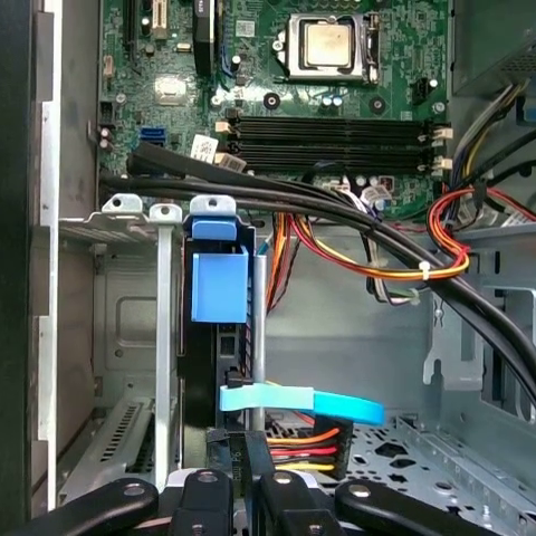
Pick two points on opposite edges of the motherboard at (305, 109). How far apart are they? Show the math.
Real size: about 24.1 cm
Edge pixels: (101, 109), (446, 109)
Size in the image = 446 - 101 = 345 px
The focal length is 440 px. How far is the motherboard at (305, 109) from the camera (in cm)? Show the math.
Depth = focal length * real size / size in the image = 440 * 24.1 / 345 = 30.7 cm
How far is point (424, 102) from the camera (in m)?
0.31
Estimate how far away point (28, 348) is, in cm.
15.0
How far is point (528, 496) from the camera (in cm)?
22.1
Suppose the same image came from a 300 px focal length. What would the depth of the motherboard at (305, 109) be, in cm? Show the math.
Depth = focal length * real size / size in the image = 300 * 24.1 / 345 = 21.0 cm
